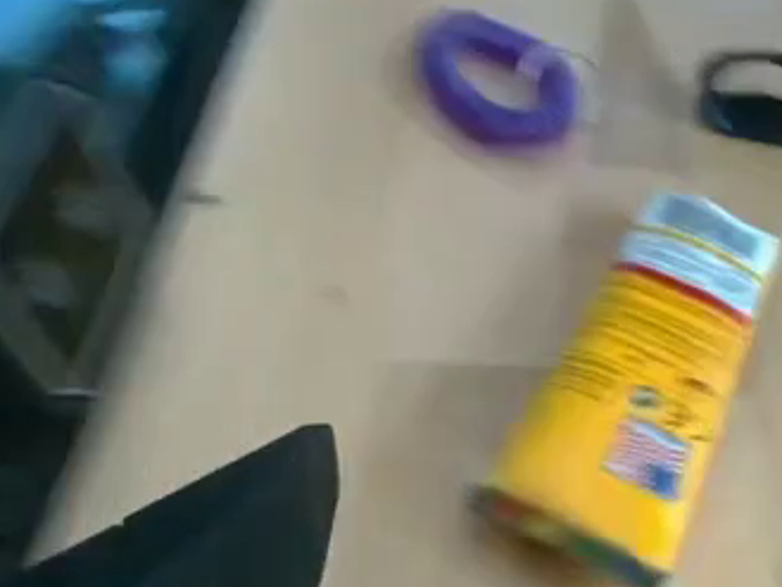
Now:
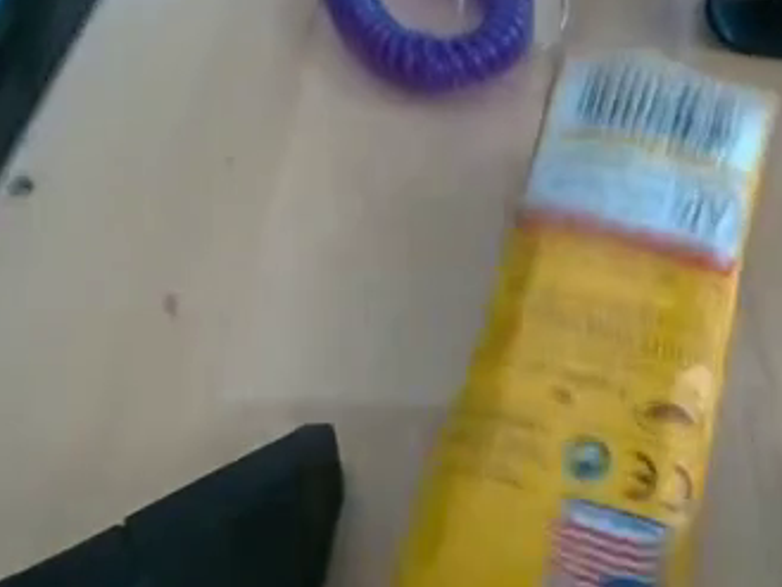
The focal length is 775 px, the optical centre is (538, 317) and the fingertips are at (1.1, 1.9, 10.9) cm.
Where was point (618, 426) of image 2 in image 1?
[667, 385]
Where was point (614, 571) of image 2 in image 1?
[655, 461]
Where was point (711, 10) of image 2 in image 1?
[707, 103]
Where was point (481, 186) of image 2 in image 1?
[541, 220]
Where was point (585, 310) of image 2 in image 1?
[655, 319]
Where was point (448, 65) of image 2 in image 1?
[518, 130]
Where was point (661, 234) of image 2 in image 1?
[708, 292]
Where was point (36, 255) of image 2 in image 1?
[233, 252]
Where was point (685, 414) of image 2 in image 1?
[711, 389]
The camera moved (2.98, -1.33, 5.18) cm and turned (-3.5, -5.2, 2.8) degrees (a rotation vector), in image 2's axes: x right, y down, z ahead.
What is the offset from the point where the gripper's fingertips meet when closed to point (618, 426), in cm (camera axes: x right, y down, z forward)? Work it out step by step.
Same point in image 1: (667, 385)
Lens distortion: small
Without the rotation = (667, 385) rotated by (3.5, 5.2, -2.8) degrees = (742, 330)
Disparity in x = 742 - 618 = 124 px
Pixels from centre = 742 - 538 = 204 px
Depth = (focal length × move right - pixels from centre × move ahead) / disparity = (775 × 2.98 - 204 × 5.18) / 124 = (2309.5 - 1056.72) / 124 = 1252.78 / 124 = 10.1 cm
Right of the camera = (x - centre x) × depth / focal length = (618 - 538) × 10.1 / 775 = 1.0 cm
Down from the camera = (y - centre y) × depth / focal length = (426 - 317) × 10.1 / 775 = 1.4 cm
Offset = (right, down, depth) - fingertips = (1.0, 1.4, 10.1) - (1.1, 1.9, 10.9) = (-0.1, -0.5, -0.8) cm
Would the fingertips close on that exact spot? yes
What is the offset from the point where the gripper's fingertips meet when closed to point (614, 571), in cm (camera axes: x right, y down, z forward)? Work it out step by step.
Same point in image 1: (655, 461)
Lens distortion: small
Without the rotation = (655, 461) rotated by (3.5, 5.2, -2.8) degrees = (733, 407)
Disparity in y = 407 - 571 = -164 px
Pixels from centre = 407 - 317 = 90 px
Depth = (focal length × move down - pixels from centre × move ahead) / disparity = (775 × (-1.33) - 90 × 5.18) / (-164) = (-1030.75 - 466.2) / (-164) = -1496.95 / (-164) = 9.1 cm
Right of the camera = (x - centre x) × depth / focal length = (614 - 538) × 9.1 / 775 = 0.9 cm
Down from the camera = (y - centre y) × depth / focal length = (571 - 317) × 9.1 / 775 = 3.0 cm
Offset = (right, down, depth) - fingertips = (0.9, 3.0, 9.1) - (1.1, 1.9, 10.9) = (-0.2, 1.1, -1.8) cm
Would the fingertips close on that exact spot? yes
